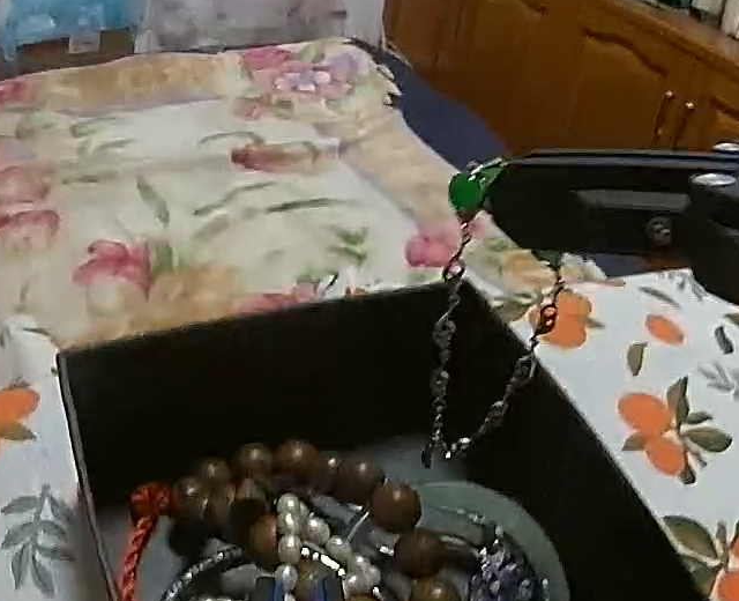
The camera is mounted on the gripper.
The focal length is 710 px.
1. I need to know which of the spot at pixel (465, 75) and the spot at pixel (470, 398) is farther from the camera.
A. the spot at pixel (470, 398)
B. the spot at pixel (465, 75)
B.
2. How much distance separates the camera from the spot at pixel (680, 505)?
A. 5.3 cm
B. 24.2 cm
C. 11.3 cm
B.
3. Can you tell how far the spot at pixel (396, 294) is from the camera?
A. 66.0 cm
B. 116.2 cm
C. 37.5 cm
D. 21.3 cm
D.
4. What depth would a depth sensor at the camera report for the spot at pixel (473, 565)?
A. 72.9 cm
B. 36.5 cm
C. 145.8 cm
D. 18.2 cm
D.
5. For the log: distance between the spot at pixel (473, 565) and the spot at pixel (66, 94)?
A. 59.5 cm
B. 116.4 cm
B.
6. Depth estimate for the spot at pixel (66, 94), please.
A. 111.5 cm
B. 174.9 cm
A.
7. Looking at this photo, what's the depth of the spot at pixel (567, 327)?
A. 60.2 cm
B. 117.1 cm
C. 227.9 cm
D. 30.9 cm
D.
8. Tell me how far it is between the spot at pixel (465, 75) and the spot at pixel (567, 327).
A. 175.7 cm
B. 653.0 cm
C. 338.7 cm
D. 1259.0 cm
A.
